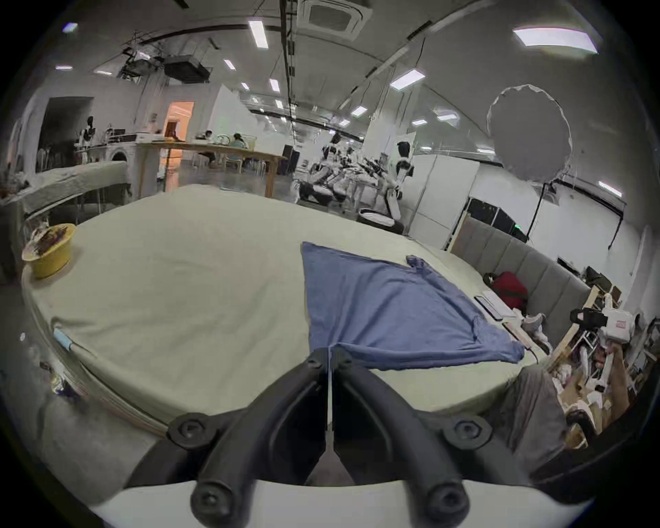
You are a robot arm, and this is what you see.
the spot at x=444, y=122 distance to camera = 601.4 cm
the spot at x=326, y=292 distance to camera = 40.6 cm
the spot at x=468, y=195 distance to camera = 239.0 cm
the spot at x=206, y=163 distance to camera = 491.3 cm
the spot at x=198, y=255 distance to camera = 38.4 cm
